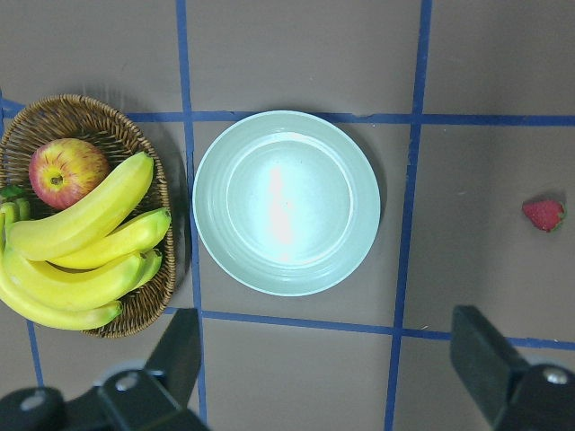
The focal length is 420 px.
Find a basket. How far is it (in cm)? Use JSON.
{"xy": [65, 116], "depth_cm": 45.0}
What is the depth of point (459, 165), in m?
0.421
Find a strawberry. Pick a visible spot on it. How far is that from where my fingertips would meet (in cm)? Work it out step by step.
Where the fingertips would meet: at (324, 316), depth ≈ 15.9 cm
Strawberry: at (545, 215), depth ≈ 39.5 cm
Forward = object depth - fingertip depth = 39.5 - 15.9 = 23.6 cm
Right of the fingertips ≈ 22.6 cm
Down from the fingertips ≈ -3.8 cm
Straight-line distance = √(forward² + right² + down²) = √(23.6² + 22.6² + (-3.8)²) = 32.9 cm
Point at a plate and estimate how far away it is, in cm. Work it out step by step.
Pixel: (286, 192)
Edges: (219, 136), (353, 271)
Apparent size = √((353 - 219)² + (271 - 136)²) = 190 px
Physical size ≈ 19.8 cm
Distance from the camera = focal length × physical size / apparent size = 420 × 19.8 / 190 = 43.8 cm
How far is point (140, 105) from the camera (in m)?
0.459
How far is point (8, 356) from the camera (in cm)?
58.5
